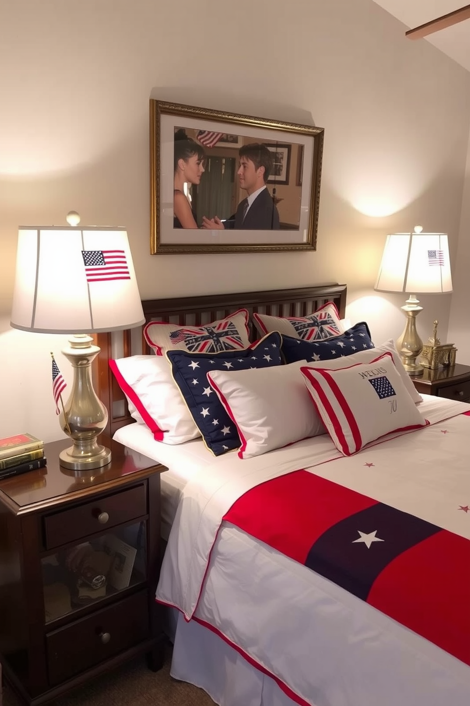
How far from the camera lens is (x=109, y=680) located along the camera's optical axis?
77.0 inches

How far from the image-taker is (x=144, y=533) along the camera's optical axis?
1926mm

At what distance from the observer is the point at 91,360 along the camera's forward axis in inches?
72.4

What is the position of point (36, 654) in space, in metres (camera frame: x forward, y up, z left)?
(1.70, -0.87, 0.57)

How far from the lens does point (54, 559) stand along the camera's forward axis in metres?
1.74

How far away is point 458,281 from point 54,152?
2918 mm

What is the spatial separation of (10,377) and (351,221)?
2.00 metres

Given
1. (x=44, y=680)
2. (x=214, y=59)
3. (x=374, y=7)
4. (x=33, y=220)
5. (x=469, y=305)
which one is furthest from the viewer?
(x=469, y=305)

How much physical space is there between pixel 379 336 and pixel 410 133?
119 cm

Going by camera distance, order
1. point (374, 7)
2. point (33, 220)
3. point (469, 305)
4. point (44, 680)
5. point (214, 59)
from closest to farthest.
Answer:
point (44, 680) < point (33, 220) < point (214, 59) < point (374, 7) < point (469, 305)

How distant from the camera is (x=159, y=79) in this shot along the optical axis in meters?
2.29

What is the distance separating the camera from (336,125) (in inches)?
118

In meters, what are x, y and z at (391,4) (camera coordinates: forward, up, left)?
(3.03, 1.79, -0.80)

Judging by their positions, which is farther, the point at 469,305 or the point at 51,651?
the point at 469,305

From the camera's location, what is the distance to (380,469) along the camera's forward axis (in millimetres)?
1941

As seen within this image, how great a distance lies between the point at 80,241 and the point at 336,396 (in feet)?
3.36

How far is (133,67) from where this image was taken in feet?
7.24

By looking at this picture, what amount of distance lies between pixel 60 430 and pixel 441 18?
7.57ft

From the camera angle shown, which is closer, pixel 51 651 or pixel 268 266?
pixel 51 651

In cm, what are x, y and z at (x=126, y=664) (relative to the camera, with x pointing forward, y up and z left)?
(202, -107, 37)

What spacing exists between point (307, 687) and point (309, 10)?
2743 millimetres

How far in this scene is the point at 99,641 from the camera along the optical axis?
1.85 m

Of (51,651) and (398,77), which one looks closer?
(51,651)
